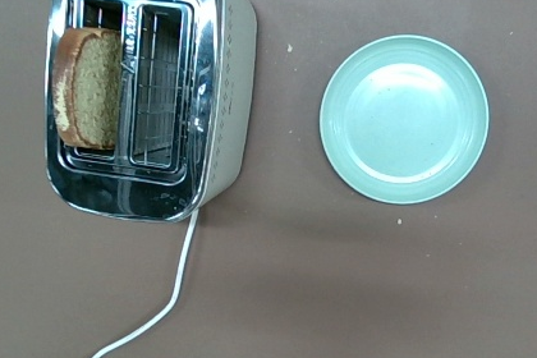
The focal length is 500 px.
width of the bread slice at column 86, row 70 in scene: 5.6 centimetres
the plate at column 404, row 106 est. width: 19.7 centimetres
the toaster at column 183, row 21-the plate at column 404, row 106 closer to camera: The toaster
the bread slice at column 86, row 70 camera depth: 41.0 centimetres
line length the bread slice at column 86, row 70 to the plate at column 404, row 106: 35.1 centimetres
